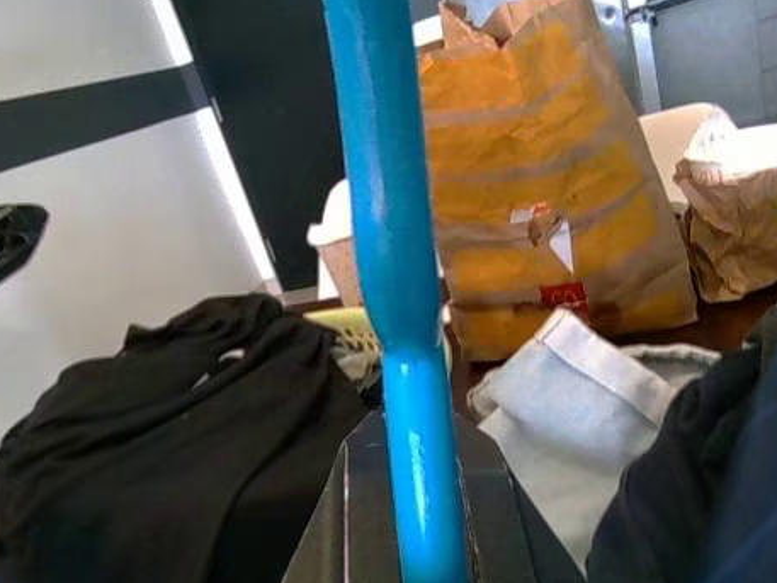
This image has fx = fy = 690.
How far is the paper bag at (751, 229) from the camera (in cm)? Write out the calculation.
True size ~ 9.1 cm
Endpoints: (749, 176), (754, 290)
Size in the image = sqrt((754 - 749)**2 + (290 - 176)**2) = 114 px
Depth = focal length * true size / size in the image = 690 * 9.1 / 114 = 55.1 cm
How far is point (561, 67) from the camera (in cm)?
45.2
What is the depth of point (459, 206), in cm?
51.1
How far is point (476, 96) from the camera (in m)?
0.463
